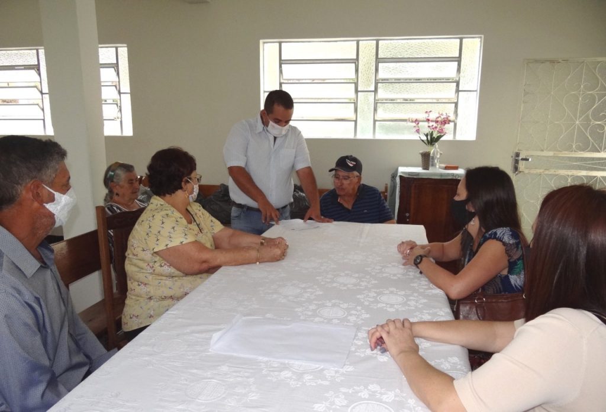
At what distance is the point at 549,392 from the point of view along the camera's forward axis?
2.45 feet

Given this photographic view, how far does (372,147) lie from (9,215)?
414 cm

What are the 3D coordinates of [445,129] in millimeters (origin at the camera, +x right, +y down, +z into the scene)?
(1633, -873, 4750)

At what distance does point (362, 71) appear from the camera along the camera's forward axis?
489 centimetres

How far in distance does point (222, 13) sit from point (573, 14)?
151 inches

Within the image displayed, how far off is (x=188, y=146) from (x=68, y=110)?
7.96ft

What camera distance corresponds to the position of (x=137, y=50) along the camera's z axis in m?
5.20

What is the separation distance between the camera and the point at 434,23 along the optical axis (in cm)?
451

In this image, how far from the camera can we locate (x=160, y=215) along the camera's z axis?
1.70 m

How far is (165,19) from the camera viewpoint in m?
5.07

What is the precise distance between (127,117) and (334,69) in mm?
2794

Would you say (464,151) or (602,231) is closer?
(602,231)

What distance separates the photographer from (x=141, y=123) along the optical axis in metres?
5.36

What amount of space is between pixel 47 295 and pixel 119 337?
0.64 meters

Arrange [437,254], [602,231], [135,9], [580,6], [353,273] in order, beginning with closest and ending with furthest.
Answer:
[602,231] → [353,273] → [437,254] → [580,6] → [135,9]

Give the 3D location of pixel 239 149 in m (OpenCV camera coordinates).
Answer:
(-0.43, -0.38, 2.79)

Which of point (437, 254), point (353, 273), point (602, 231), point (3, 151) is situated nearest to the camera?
point (602, 231)

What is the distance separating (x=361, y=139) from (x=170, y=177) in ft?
11.3

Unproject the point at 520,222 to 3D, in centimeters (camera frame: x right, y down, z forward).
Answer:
(91, 7, 173)

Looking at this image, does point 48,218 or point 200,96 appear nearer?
point 48,218

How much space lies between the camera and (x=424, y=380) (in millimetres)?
852

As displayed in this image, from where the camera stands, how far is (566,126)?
449 cm

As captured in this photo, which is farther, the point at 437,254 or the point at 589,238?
the point at 437,254
